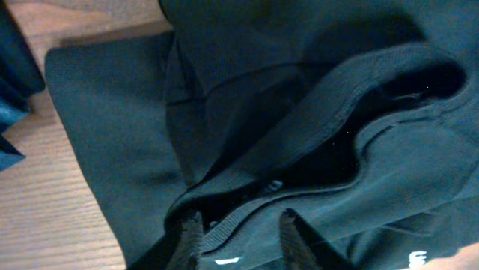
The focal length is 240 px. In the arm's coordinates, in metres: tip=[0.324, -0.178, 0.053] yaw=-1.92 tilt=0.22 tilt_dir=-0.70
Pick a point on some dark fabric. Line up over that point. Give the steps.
Dark fabric: pixel (20, 76)
Where the gripper would land: (238, 211)
Gap right in the picture ~ -0.111 m
Gap up in the picture ~ 0.053 m
Picture right, in the arm's axes = (cos(yaw), sin(yaw)) = (cos(-1.92), sin(-1.92)) = (-0.342, -0.940)
Picture up, in the arm's axes = (-sin(yaw), cos(yaw)) = (0.940, -0.342)
Move = gap right * picture right + gap up * picture up = -0.111 * (-0.342, -0.940) + 0.053 * (0.940, -0.342) = (0.088, 0.086) m
New position = tip + move = (0.324, -0.178) + (0.088, 0.086) = (0.412, -0.092) m
Length of the move = sqrt(0.088**2 + 0.086**2) = 0.123 m
Lined up before moving (within 0.02 m)? 0.123 >= 0.02, so no
